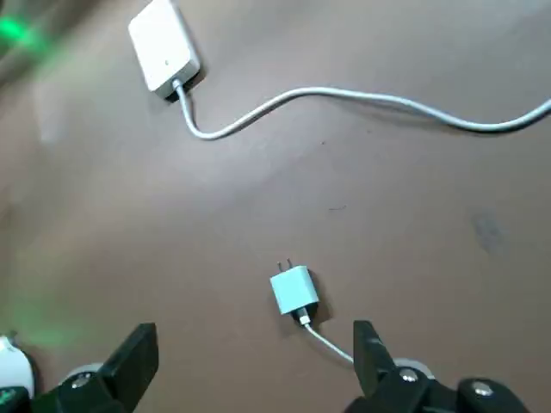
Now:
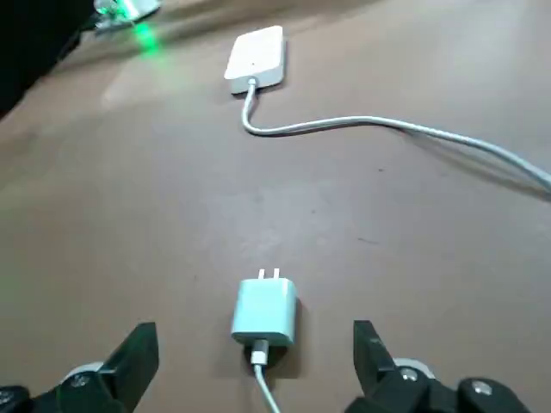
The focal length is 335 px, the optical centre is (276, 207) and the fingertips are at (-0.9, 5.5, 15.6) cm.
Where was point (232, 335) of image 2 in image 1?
[282, 315]
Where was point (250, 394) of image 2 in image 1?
[308, 340]
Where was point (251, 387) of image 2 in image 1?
[307, 336]
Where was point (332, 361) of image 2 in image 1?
[349, 299]
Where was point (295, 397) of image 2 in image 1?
[335, 330]
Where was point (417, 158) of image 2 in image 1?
[347, 121]
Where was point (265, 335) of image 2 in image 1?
[302, 307]
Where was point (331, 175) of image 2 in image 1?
[289, 160]
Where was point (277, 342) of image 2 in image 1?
[310, 305]
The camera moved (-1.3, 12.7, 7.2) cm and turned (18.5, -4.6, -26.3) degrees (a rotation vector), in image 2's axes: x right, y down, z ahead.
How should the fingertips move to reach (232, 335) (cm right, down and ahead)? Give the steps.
Same point in image 1: (282, 315)
Lens distortion: small
With the camera's turn undone = (282, 315) rotated by (-18.5, 4.6, 26.3) degrees = (227, 445)
Disparity in y = 445 - 335 = 110 px
Pixels from centre = 445 - 207 = 238 px
Depth = (focal length * move down - pixels from centre * move ahead) / disparity = (335 * 12.7 - 238 * 7.2) / 110 = (4254.5 - 1713.6) / 110 = 2540.9 / 110 = 23.1 cm
Right of the camera = (x - centre x) * depth / focal length = (232 - 276) * 23.1 / 335 = -3.0 cm
Down from the camera = (y - centre y) * depth / focal length = (335 - 207) * 23.1 / 335 = 8.8 cm
Offset = (right, down, depth) - fingertips = (-3.0, 8.8, 23.1) - (-0.9, 5.5, 15.6) = (-2.1, 3.3, 7.5) cm
Is that point where the fingertips would close? no
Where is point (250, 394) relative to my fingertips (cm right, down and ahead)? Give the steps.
Same point in image 1: (308, 340)
Lens distortion: small
With the camera's turn undone = (308, 340) rotated by (-18.5, 4.6, 26.3) degrees = (240, 494)
Disparity in y = 494 - 394 = 100 px
Pixels from centre = 494 - 207 = 287 px
Depth = (focal length * move down - pixels from centre * move ahead) / disparity = (335 * 12.7 - 287 * 7.2) / 100 = (4254.5 - 2066.4) / 100 = 2188.1 / 100 = 21.9 cm
Right of the camera = (x - centre x) * depth / focal length = (250 - 276) * 21.9 / 335 = -1.7 cm
Down from the camera = (y - centre y) * depth / focal length = (394 - 207) * 21.9 / 335 = 12.2 cm
Offset = (right, down, depth) - fingertips = (-1.7, 12.2, 21.9) - (-0.9, 5.5, 15.6) = (-0.8, 6.7, 6.3) cm
Is that point where the fingertips would close? no
